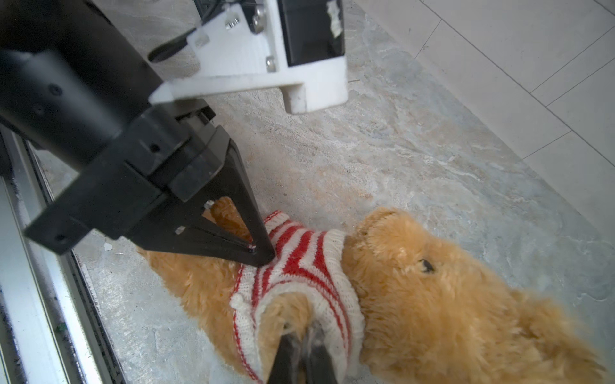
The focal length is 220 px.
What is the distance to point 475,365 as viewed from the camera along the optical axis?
4.08 inches

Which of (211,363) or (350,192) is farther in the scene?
(350,192)

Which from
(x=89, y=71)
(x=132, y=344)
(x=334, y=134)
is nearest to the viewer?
(x=89, y=71)

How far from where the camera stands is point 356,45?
0.487 meters

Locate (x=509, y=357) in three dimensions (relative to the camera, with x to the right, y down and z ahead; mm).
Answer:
(101, 66, 101)

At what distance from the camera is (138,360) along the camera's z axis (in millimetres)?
186

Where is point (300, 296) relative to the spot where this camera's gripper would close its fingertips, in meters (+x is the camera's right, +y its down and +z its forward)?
(0.003, -0.014, 0.000)

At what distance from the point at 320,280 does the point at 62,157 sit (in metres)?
0.129

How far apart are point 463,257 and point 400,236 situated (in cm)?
3.9

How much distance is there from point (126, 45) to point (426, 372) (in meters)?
0.204

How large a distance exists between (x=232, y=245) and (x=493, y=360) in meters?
0.147

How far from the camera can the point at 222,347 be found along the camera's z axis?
0.144 m

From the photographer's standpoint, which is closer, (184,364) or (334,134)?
(184,364)

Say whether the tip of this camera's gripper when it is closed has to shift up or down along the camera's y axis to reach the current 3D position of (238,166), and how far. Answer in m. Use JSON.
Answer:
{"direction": "up", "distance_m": 0.070}

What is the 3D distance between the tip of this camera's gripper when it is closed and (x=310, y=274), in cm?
3.5

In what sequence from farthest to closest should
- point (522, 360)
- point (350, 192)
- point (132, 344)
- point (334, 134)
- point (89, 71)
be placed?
point (334, 134) > point (350, 192) > point (132, 344) > point (522, 360) > point (89, 71)

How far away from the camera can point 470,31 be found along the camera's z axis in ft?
1.504

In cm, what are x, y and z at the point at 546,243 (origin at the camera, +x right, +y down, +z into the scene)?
(42.7, 5.7, 36.6)

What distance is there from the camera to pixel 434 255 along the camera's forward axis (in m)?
0.131

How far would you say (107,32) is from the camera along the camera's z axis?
0.088m

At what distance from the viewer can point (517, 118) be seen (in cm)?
45.6

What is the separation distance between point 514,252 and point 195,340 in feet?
1.519

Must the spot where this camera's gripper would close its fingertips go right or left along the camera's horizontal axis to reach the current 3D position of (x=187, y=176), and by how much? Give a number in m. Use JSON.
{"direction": "left", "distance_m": 0.039}

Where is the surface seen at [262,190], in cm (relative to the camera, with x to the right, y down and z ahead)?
(-4.4, -1.9, 27.9)

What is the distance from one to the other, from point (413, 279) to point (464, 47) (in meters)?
0.592

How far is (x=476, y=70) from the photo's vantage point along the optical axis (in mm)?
475

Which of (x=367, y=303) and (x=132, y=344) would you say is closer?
(x=367, y=303)
